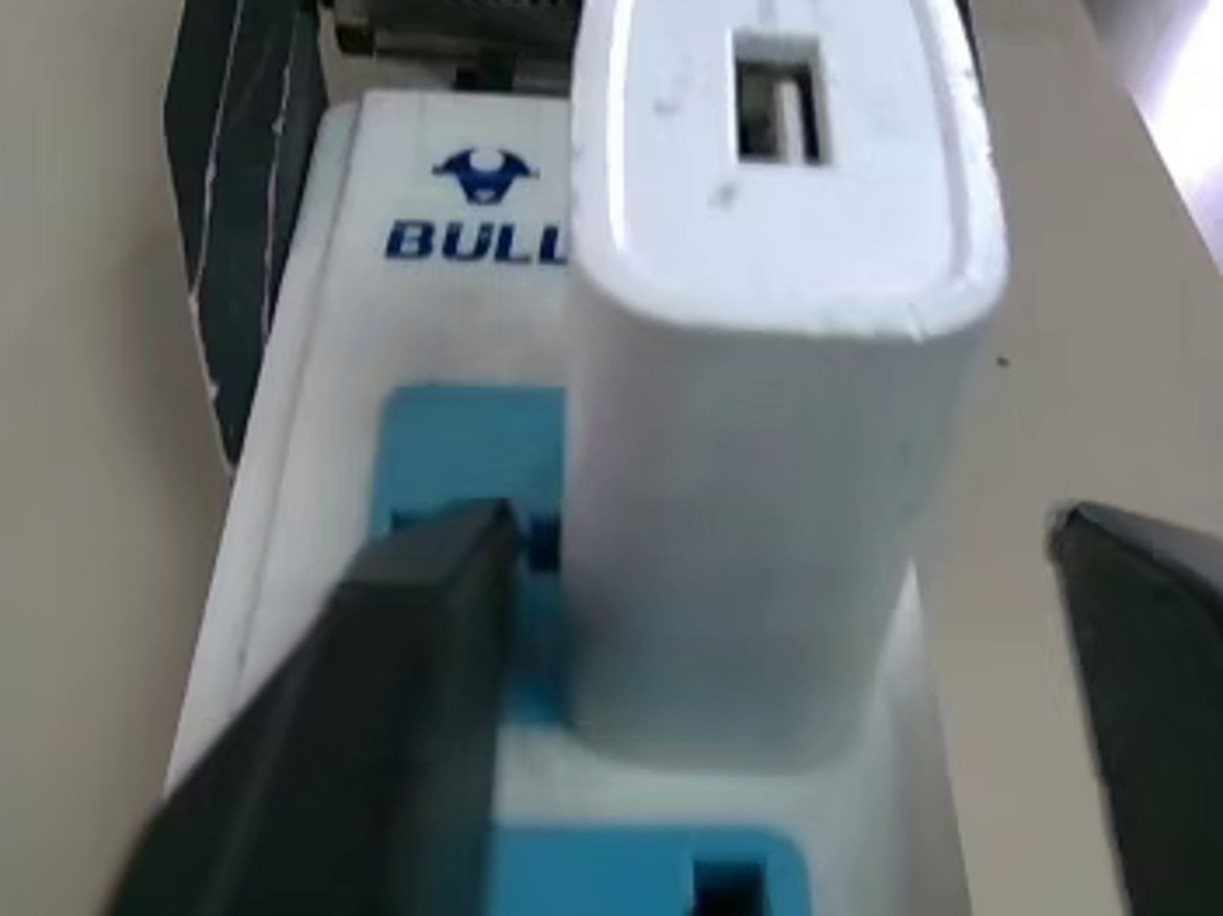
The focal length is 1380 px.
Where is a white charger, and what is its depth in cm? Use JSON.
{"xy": [785, 252], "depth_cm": 7.9}
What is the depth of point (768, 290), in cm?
7.7
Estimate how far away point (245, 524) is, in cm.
12.1
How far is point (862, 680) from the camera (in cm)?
10.1
